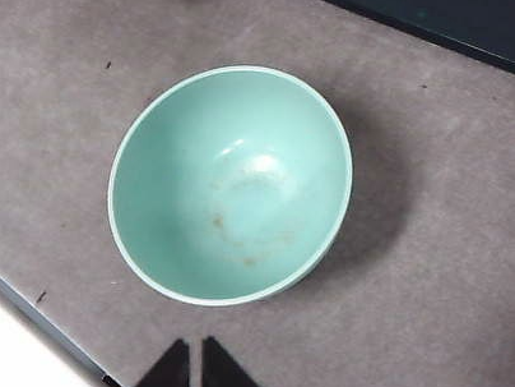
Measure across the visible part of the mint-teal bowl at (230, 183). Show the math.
Actual span ~ 12.0 cm
Opposite edges: (107, 185), (352, 185)
Span in the image = 352 - 107 = 245 px
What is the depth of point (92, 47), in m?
0.39
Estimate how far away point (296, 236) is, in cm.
30.6
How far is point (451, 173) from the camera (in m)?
0.29
